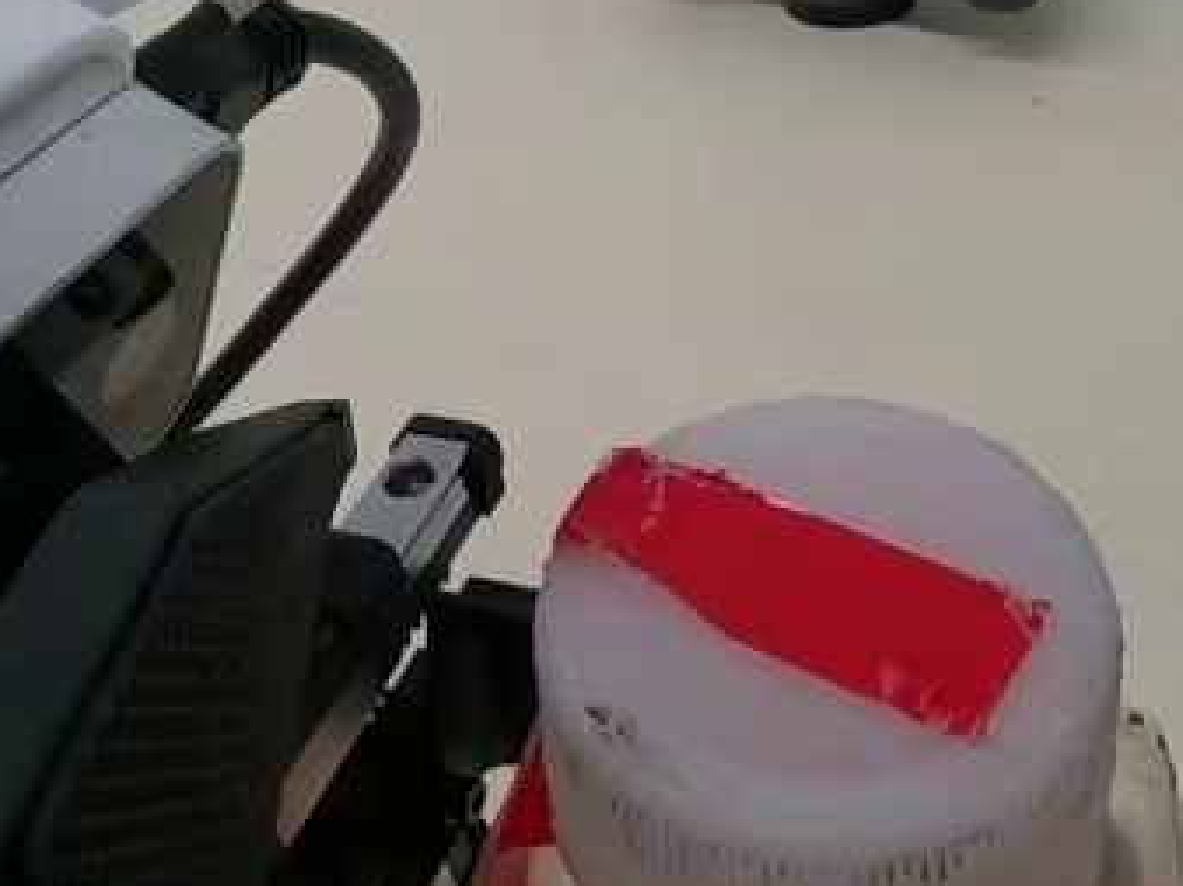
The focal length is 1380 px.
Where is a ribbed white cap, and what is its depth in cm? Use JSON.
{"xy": [824, 873], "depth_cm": 8.3}
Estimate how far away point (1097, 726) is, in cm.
9.0
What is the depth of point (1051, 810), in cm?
8.7
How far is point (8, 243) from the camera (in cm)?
9.9
